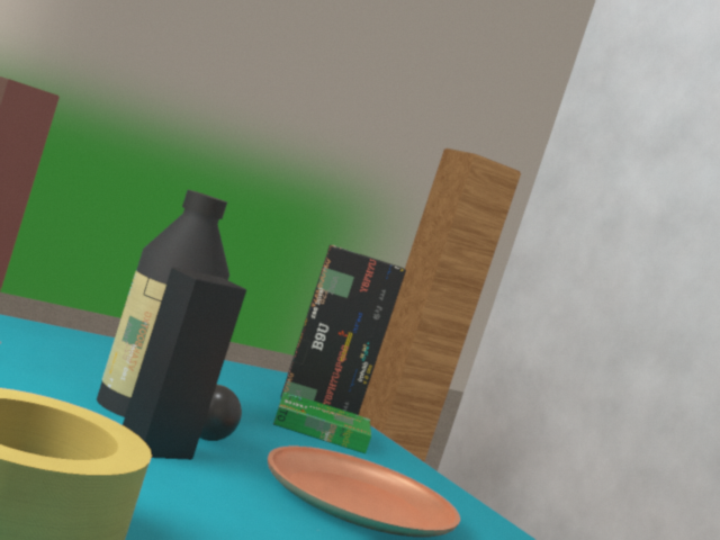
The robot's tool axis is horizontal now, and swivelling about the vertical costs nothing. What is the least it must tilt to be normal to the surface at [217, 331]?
Roughly 0 degrees.
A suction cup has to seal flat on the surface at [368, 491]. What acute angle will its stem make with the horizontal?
Roughly 90 degrees.
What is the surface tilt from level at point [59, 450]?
Roughly 90 degrees.
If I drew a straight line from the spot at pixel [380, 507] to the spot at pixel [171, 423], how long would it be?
Roughly 15.3cm.
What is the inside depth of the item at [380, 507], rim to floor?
Roughly 1.1cm.
